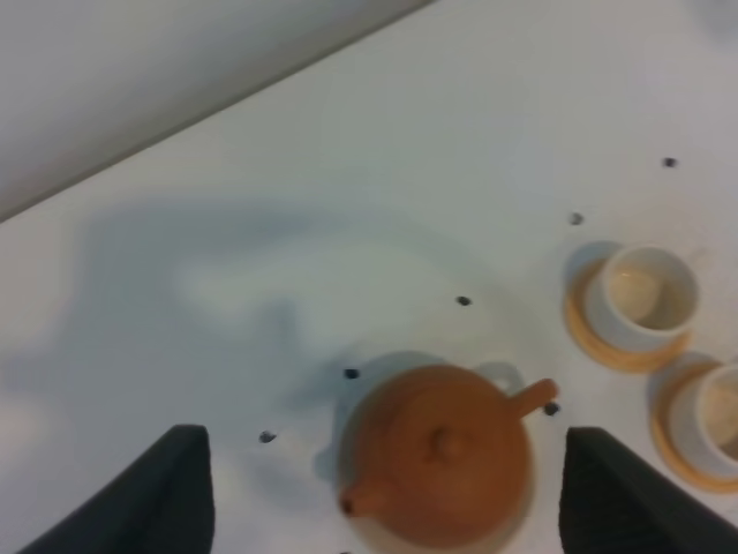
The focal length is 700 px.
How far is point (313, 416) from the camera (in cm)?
39.3
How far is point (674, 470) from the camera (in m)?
0.384
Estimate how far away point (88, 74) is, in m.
0.432
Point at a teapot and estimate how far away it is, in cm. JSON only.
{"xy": [438, 456], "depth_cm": 31.8}
